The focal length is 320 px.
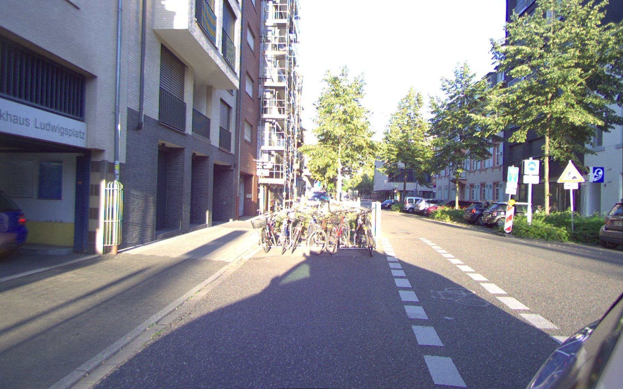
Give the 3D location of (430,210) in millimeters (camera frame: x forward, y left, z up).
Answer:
(27612, -10578, -1619)

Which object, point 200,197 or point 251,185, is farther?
point 251,185

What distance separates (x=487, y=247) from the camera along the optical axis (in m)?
9.29

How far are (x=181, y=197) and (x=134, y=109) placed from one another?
11.9 feet

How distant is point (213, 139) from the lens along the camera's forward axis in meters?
13.7

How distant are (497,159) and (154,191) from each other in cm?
2950

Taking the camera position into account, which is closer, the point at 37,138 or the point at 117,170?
the point at 37,138

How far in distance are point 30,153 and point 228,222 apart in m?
9.09

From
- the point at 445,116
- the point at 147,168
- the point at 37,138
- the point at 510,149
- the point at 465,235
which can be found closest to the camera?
the point at 37,138

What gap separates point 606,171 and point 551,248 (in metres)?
12.1

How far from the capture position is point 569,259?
7.55 m

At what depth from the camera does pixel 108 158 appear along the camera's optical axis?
7.29 m

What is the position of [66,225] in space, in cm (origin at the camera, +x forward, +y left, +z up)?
(748, 561, -79)

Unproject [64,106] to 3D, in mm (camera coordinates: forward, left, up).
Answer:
(7417, 5600, 1873)

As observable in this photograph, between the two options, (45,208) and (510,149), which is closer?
(45,208)

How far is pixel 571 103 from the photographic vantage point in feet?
45.1

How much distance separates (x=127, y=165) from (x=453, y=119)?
21881 millimetres

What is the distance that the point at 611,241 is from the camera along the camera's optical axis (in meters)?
10.6

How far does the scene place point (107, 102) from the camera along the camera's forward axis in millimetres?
7172

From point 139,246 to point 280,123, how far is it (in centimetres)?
1624

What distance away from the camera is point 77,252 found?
23.7ft

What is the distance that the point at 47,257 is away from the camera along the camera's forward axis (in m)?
6.63

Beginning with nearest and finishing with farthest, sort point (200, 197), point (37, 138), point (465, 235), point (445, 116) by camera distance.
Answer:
1. point (37, 138)
2. point (465, 235)
3. point (200, 197)
4. point (445, 116)
